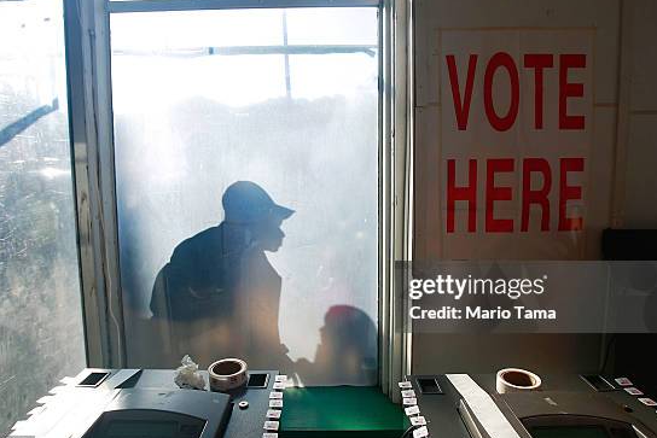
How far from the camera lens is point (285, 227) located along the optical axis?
1.72 m

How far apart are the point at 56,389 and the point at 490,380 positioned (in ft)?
3.45

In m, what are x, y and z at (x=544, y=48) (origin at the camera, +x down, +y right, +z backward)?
(-0.55, 0.69, -1.50)

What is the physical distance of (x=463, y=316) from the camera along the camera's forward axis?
161cm

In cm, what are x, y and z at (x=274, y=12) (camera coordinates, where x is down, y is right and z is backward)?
(-73, -19, -163)

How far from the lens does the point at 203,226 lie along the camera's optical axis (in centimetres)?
173

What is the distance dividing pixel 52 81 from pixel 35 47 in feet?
0.39

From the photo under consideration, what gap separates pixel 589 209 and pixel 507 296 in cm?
40

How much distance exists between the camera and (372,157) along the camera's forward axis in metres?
1.69

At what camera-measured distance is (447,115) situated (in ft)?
4.97

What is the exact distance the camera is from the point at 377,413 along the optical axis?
1618mm

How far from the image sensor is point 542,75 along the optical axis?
1508 mm

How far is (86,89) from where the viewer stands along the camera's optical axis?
5.31 ft

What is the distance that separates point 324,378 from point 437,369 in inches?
17.4

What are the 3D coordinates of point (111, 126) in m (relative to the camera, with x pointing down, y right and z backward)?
(-0.34, -0.79, -1.69)

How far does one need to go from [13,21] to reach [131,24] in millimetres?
365

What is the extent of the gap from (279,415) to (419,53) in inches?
44.8

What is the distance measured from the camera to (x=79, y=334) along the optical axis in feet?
5.66
